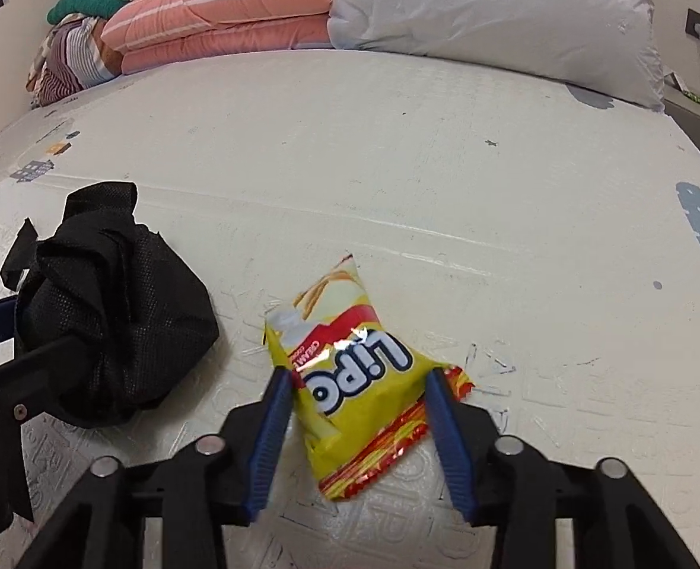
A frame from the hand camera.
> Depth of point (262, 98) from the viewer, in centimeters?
35.2 cm
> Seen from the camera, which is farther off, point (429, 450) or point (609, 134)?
point (609, 134)
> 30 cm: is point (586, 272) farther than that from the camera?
no
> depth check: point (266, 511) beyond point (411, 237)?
no
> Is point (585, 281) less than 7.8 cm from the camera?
no
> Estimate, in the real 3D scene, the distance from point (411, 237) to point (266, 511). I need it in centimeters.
15.0 cm
